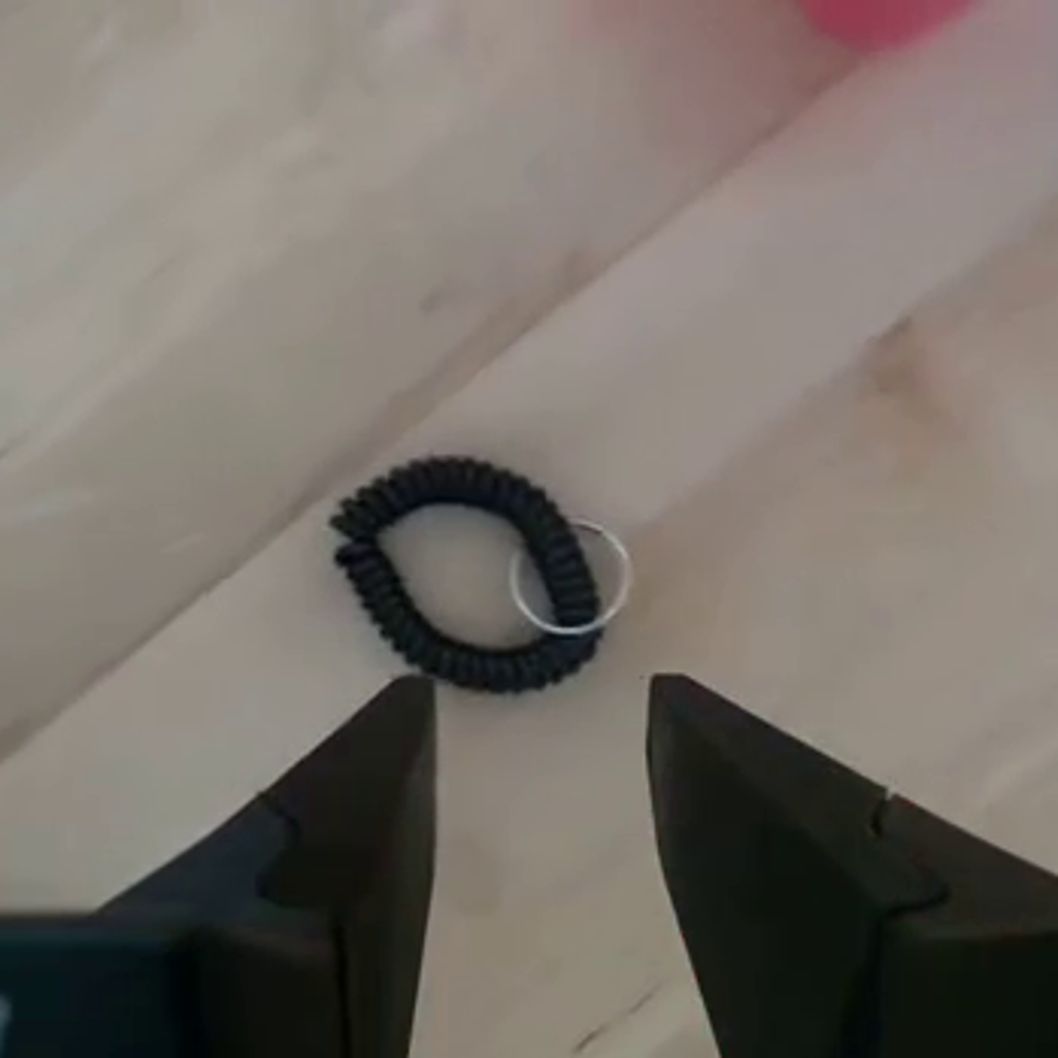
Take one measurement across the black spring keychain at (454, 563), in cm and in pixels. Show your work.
Actual size: about 6.1 cm
Edges: (351, 498), (595, 652)
Apparent size = sqrt((595 - 351)^2 + (652 - 498)^2) = 289 px
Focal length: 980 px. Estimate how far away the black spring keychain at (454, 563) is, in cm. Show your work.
Distance from the camera = focal length * actual size / apparent size = 980 * 6.1 / 289 = 20.7 cm
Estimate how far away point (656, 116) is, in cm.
20.5
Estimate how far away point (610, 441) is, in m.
0.211
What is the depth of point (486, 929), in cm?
21.8
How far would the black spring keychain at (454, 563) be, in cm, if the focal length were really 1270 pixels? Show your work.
Distance from the camera = focal length * actual size / apparent size = 1270 * 6.1 / 289 = 26.8 cm
